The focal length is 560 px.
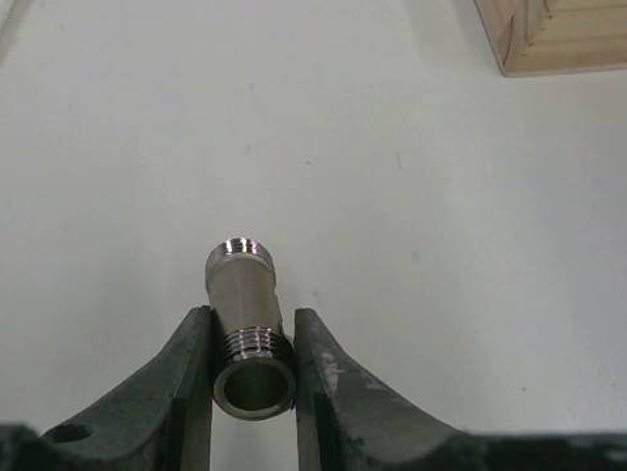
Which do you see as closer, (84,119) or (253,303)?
(253,303)

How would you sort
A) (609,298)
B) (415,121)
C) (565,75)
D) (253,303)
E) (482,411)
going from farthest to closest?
(565,75)
(415,121)
(609,298)
(482,411)
(253,303)

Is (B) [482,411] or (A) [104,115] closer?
(B) [482,411]

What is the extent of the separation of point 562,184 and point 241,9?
0.166 meters

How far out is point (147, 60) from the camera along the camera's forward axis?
0.829 feet

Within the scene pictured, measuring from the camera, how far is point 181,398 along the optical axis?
9.2 centimetres

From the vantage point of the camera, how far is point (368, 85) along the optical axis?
26.0 cm

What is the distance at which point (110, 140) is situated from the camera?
23.3cm

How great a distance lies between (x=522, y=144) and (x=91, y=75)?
19.3 centimetres

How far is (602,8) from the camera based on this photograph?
237 mm

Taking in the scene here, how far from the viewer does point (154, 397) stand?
8.8 centimetres

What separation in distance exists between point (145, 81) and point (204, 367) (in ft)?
0.549

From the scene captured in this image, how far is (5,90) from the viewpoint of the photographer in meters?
0.238

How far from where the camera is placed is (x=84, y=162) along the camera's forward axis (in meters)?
0.228

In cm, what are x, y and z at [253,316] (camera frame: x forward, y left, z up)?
(13.6, 1.5, -2.0)

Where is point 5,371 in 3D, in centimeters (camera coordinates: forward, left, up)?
(19.0, 11.0, -4.8)

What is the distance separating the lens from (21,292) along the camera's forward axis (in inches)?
7.97

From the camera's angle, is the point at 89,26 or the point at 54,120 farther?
the point at 89,26

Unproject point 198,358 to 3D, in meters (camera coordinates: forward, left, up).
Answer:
(0.114, 0.024, -0.025)

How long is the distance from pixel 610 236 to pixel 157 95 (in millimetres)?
200

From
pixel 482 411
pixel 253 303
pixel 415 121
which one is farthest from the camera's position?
pixel 415 121

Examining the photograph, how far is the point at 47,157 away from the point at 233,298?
134 millimetres

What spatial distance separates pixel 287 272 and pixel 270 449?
66 millimetres
